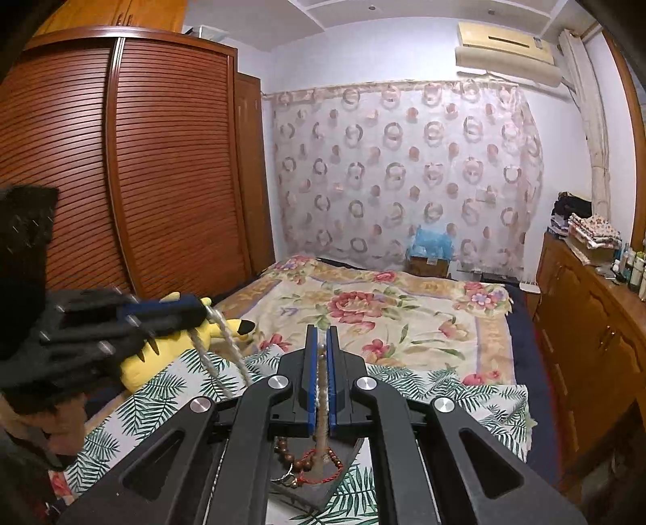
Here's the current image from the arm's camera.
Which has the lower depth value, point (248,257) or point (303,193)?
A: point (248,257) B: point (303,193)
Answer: A
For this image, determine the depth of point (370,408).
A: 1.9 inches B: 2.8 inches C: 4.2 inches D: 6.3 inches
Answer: B
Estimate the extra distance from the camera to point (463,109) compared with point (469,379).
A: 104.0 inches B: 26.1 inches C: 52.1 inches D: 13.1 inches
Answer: B
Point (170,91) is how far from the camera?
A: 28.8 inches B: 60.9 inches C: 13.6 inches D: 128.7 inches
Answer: A
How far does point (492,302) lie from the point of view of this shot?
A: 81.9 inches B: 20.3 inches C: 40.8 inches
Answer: C
